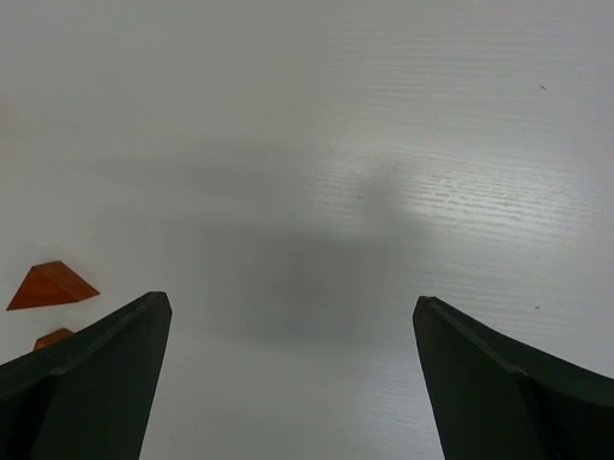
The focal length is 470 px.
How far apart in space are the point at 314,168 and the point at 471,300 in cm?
13.3

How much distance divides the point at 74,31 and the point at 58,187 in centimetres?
11.2

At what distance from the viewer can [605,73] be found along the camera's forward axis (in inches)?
11.01

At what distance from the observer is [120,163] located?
332 mm

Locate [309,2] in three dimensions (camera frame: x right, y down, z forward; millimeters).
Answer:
(2, -146, 303)

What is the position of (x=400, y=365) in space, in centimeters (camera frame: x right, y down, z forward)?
(6.2, 9.1, 31.2)

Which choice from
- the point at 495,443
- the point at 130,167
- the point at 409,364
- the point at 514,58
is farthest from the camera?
the point at 130,167

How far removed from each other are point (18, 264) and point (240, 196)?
0.187 metres

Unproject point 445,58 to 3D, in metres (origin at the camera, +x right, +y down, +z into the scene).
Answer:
(0.086, -0.106, 0.293)

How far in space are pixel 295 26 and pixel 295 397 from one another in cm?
25.1

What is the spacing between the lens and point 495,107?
0.954 ft

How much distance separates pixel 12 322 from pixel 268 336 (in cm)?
20.7

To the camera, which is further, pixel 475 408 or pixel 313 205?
pixel 313 205

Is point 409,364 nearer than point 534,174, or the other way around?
point 534,174

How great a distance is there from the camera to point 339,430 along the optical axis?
32.3 centimetres

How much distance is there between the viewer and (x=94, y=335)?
0.341ft

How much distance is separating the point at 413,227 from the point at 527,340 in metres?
0.102

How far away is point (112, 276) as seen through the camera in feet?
1.117

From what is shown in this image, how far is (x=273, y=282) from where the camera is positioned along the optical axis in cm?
32.2

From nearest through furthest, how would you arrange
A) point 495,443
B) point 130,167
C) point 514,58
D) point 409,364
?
point 495,443, point 514,58, point 409,364, point 130,167

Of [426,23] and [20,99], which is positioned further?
[20,99]

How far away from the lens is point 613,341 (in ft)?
0.952

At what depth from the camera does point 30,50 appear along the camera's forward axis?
33.7cm
